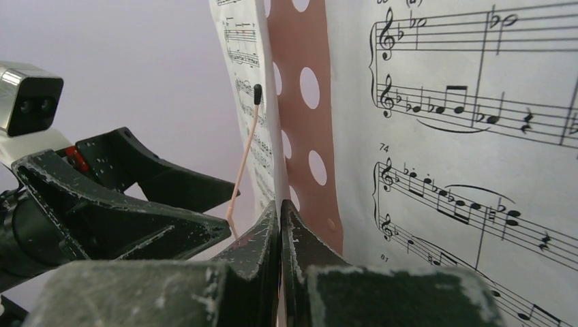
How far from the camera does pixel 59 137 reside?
0.222 meters

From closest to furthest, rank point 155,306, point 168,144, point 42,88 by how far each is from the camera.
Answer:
point 155,306 → point 42,88 → point 168,144

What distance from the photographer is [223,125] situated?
648 mm

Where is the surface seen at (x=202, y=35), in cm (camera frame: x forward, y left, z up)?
(56.6, 16.8, 25.0)

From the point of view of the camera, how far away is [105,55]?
52.3 centimetres

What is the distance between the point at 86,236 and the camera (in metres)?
0.173

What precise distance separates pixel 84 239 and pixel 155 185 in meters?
0.093

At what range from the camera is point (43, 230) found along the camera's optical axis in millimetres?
196

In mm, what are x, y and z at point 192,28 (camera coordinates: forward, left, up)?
(556, 184, 259)

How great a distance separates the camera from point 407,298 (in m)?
0.031

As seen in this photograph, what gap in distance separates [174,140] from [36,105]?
0.432 m

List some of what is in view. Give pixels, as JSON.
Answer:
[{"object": "salmon-pink music rack", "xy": [303, 122]}]

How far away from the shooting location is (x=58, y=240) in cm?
19.9

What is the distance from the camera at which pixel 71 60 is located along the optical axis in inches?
20.10

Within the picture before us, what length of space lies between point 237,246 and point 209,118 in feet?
1.894

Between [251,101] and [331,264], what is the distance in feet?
0.581

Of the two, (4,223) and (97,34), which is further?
(97,34)

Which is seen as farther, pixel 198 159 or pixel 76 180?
pixel 198 159
